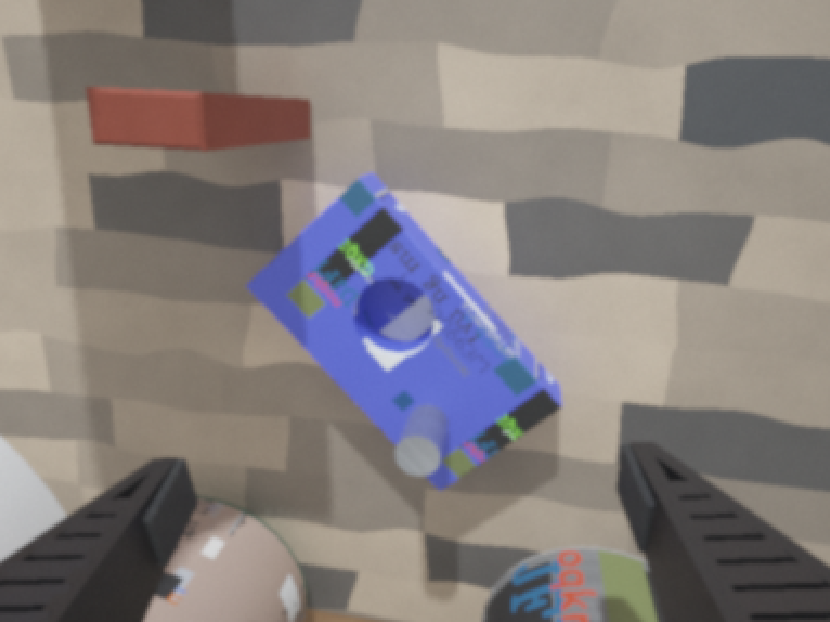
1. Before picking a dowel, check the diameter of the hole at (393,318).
Around 2.1 cm
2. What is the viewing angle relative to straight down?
Around 22°
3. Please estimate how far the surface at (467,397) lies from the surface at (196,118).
Around 9.1 cm
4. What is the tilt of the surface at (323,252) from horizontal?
Around 0°
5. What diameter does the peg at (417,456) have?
Around 1.1 cm
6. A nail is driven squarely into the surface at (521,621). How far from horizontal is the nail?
Around 0°
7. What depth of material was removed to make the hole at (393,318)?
Around 1.1 cm
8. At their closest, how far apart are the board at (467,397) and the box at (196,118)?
Around 1.7 cm
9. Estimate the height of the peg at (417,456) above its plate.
Around 1.6 cm
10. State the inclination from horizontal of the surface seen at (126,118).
Around 0°
